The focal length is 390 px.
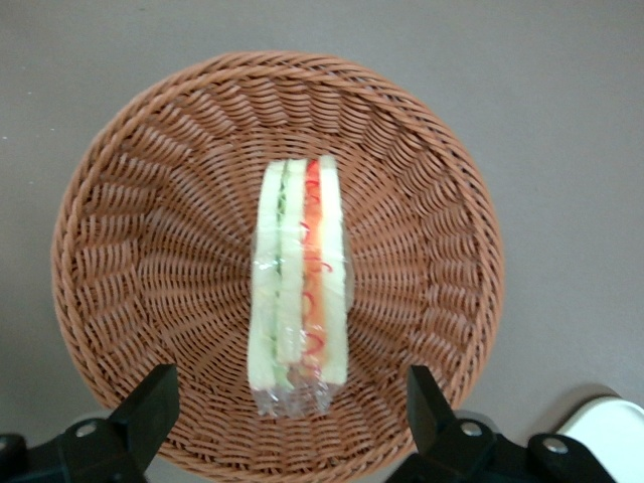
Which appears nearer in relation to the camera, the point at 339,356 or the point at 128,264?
the point at 339,356

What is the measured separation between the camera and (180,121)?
0.252 m

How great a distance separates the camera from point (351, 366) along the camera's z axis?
0.998 feet

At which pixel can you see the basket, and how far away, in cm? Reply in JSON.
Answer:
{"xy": [111, 231], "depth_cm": 26.8}

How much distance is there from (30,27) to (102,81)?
0.058 meters

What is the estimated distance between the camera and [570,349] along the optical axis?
320 mm

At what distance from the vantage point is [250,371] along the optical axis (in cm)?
18.2

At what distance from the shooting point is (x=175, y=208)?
11.27 inches

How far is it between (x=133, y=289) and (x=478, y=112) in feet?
0.958

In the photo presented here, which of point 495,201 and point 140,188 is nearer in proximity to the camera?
point 140,188

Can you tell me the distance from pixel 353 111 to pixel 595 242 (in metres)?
0.221

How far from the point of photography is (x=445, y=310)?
0.925 feet

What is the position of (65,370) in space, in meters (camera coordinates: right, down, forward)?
(-0.210, 0.101, 0.315)

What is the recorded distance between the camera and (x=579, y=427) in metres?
0.325

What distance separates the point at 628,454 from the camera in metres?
0.333

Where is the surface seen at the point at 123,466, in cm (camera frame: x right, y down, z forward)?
(-4.5, 4.9, 8.6)

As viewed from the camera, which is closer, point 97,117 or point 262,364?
point 262,364
